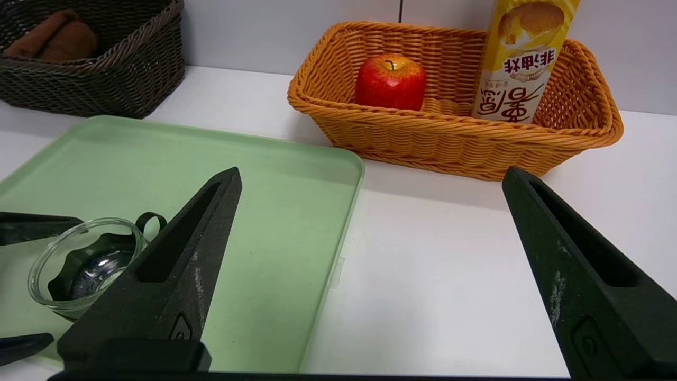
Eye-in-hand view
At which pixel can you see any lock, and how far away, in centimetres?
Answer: Not in view.
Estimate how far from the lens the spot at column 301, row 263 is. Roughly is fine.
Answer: Roughly 31 cm.
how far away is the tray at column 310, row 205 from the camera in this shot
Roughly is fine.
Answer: Roughly 36 cm.
